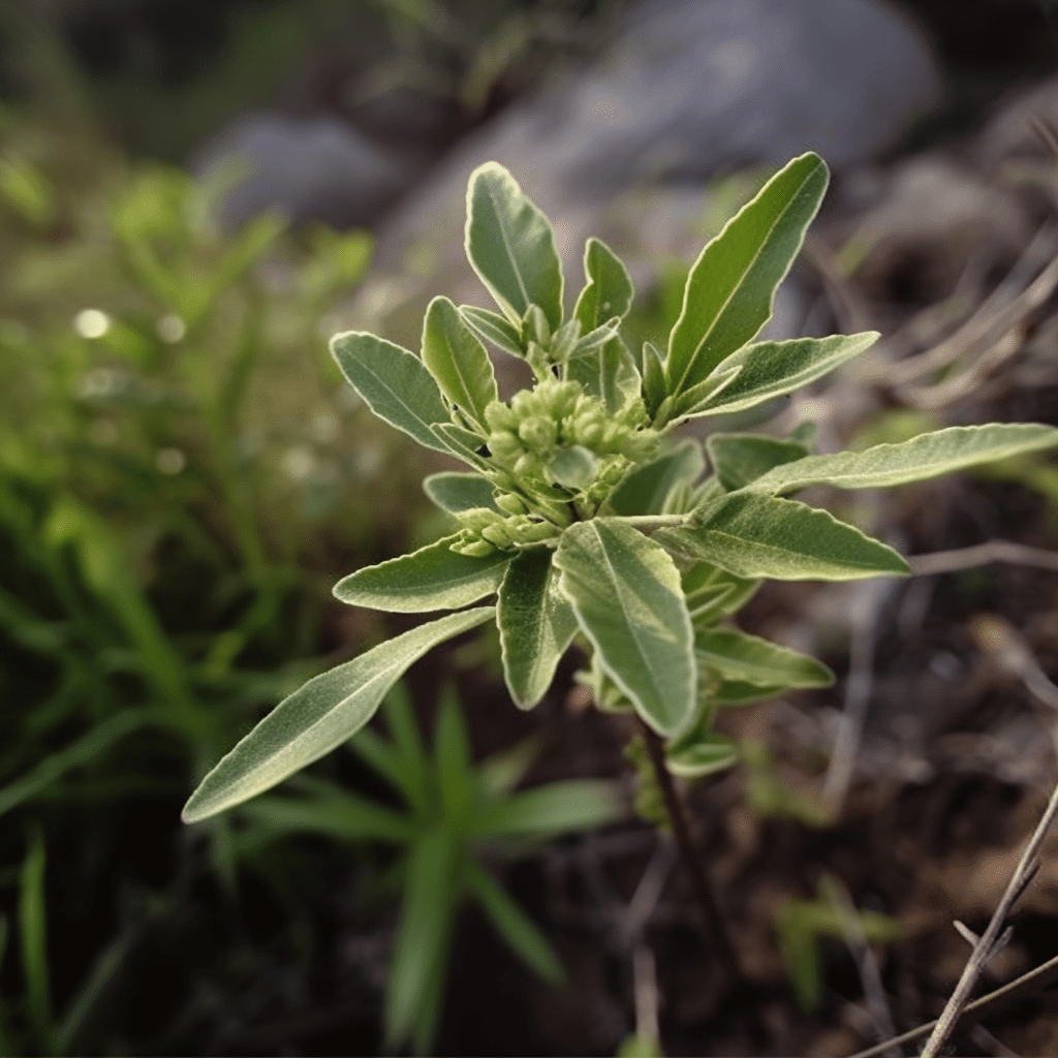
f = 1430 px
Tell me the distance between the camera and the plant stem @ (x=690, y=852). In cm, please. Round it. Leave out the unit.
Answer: 27
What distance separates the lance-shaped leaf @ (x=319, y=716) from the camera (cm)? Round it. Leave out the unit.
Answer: 21
